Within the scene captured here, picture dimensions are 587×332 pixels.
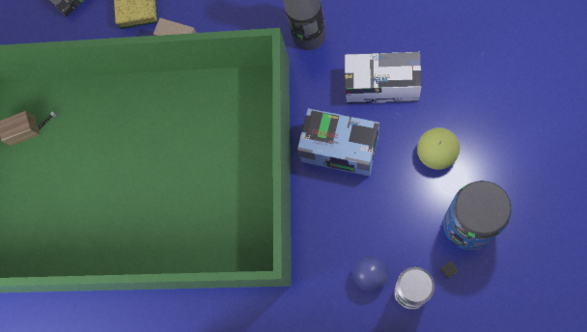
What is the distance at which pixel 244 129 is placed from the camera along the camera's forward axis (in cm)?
117.4

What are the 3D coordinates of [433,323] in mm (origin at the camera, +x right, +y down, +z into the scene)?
(220, 249, 1055)

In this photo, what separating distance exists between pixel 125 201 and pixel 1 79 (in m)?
0.34

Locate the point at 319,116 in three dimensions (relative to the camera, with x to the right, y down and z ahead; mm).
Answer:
(41, -80, 1090)

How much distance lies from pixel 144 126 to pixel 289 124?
0.26 m

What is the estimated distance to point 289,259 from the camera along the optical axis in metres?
1.08

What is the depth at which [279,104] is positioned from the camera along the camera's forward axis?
1.05 meters

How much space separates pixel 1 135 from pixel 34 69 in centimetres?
12.9

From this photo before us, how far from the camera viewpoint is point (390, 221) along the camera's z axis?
1106 millimetres

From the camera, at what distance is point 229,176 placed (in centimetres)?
115.5

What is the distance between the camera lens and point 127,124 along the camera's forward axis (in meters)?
1.20

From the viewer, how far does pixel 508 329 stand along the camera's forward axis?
104.0 cm

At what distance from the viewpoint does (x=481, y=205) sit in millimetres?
950

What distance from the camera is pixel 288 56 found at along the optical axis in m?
1.19

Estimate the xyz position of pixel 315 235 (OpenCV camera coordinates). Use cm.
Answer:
(3.6, 11.4, 111.4)
